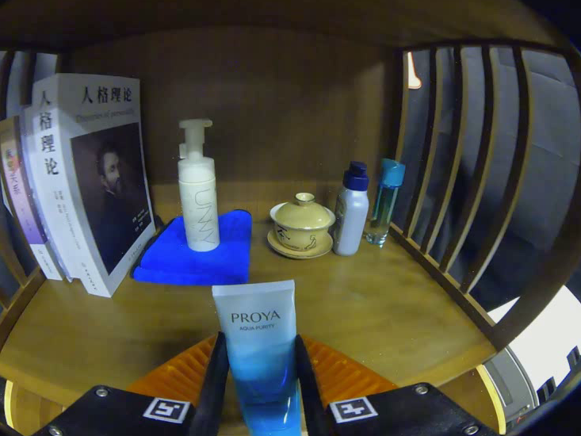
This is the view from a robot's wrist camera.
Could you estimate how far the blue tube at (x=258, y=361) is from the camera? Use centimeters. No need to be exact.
11
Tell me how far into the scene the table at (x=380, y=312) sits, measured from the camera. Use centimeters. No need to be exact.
25
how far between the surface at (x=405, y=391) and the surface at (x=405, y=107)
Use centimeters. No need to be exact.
42
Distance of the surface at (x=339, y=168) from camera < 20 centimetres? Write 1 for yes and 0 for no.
0
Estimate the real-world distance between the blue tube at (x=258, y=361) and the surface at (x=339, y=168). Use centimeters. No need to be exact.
36
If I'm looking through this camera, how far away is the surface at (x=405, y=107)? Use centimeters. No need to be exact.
35
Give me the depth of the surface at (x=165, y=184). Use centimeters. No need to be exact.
36
